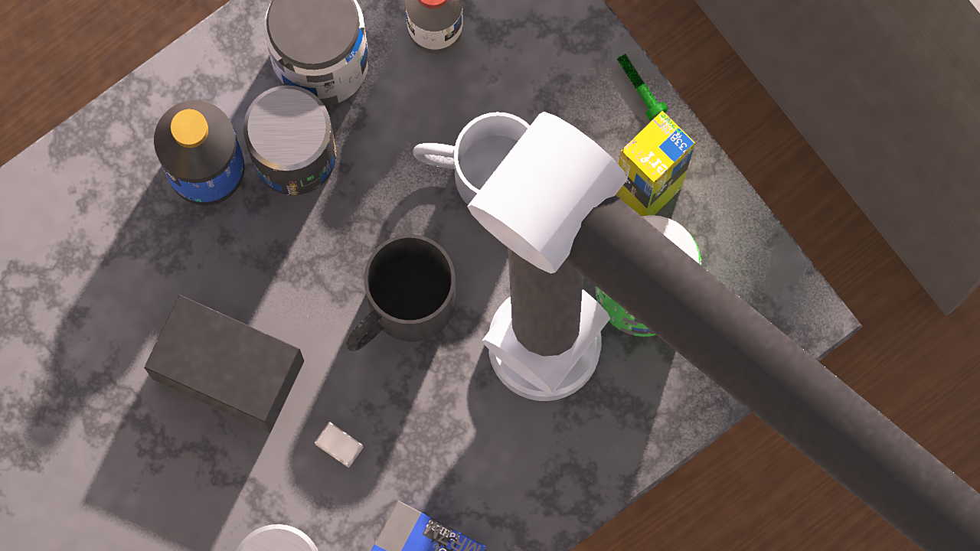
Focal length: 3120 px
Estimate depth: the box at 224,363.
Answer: Approx. 2.63 meters
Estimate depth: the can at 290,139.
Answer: Approx. 2.63 meters
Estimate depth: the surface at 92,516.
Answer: Approx. 2.68 meters
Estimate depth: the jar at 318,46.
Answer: Approx. 2.61 meters
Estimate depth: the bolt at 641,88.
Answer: Approx. 2.73 meters
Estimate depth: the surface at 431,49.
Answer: Approx. 2.74 meters
